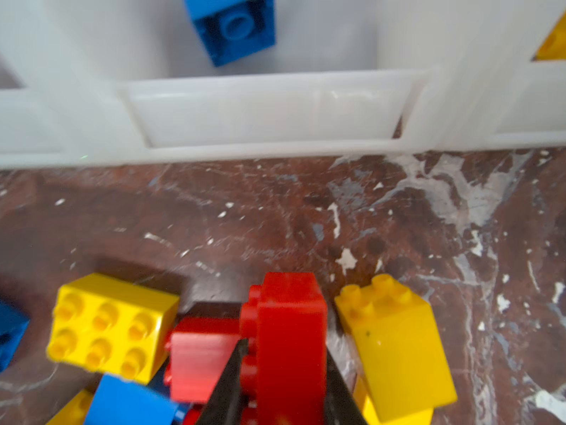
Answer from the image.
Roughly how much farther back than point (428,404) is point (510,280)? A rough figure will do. ~29 mm
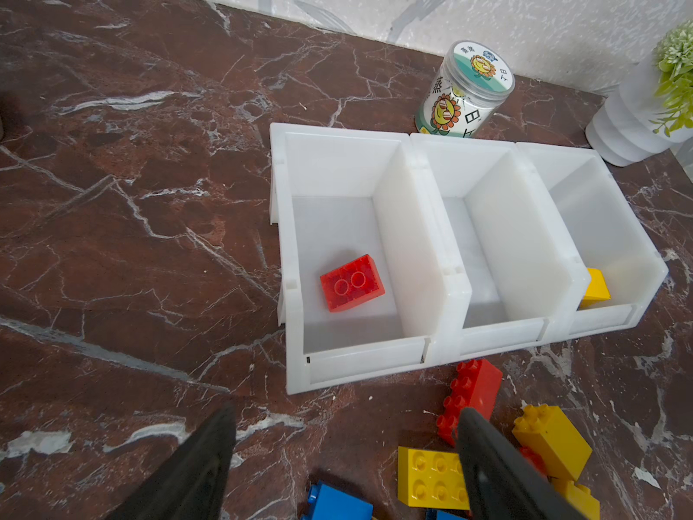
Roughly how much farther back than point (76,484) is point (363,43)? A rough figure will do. ~259 mm
